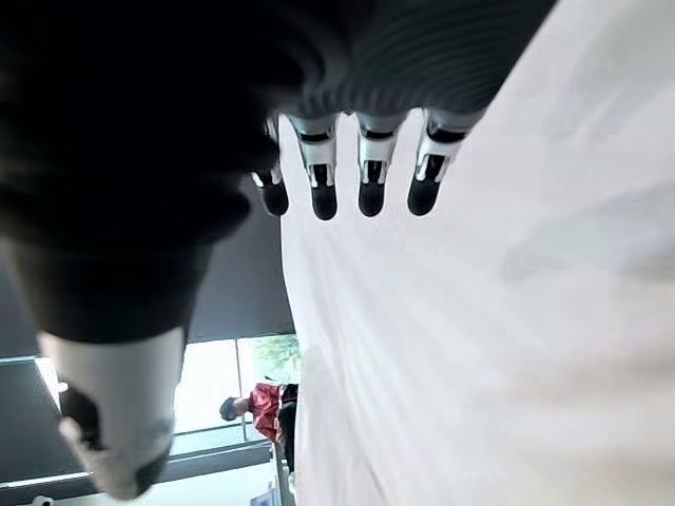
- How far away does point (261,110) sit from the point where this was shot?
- about 0.057 metres
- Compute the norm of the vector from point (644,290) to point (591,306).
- about 0.013 metres
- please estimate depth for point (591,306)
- about 0.095 metres
